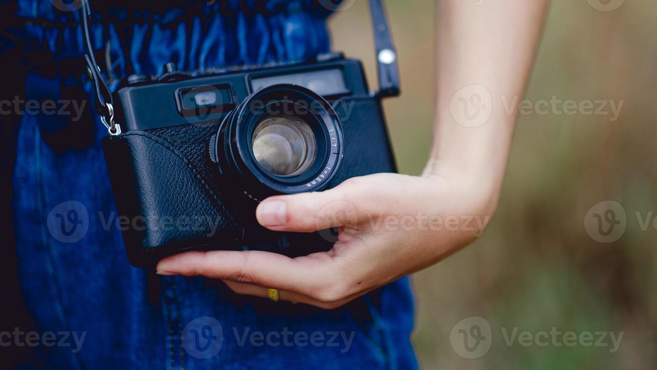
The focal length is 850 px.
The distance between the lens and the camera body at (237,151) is 395 mm.
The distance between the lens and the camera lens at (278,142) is 432 mm.
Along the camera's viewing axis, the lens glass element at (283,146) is 433 mm out.
